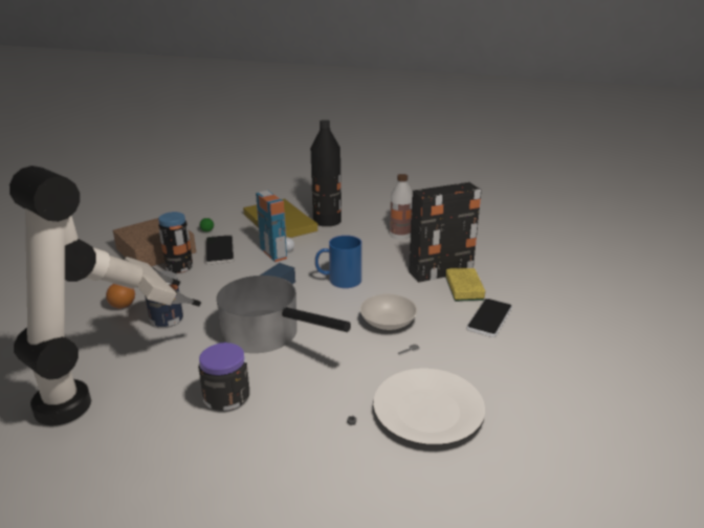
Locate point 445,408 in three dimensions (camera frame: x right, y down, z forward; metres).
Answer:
(0.175, 0.268, 1.126)

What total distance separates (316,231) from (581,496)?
1082mm

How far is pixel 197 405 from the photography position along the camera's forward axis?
3.756 ft

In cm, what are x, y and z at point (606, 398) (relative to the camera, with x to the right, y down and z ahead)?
(48.7, 25.8, 115.0)

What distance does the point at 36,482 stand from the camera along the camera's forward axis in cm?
99.0

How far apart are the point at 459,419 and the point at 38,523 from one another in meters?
0.70

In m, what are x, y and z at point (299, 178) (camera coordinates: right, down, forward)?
(-0.191, -0.309, 2.204)

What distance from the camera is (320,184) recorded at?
177.8 cm

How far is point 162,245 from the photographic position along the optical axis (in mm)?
1560

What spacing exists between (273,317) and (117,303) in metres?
0.41

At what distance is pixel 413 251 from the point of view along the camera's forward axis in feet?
5.04

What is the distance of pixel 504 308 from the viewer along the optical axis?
1417 mm

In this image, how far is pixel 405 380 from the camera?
1182 mm

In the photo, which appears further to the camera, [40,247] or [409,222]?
[409,222]

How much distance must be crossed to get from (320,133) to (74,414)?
3.233 ft

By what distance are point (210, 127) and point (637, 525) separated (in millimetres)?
2400

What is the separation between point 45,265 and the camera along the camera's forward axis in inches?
39.52

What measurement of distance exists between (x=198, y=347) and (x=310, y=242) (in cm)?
54.3

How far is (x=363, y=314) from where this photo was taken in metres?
1.35
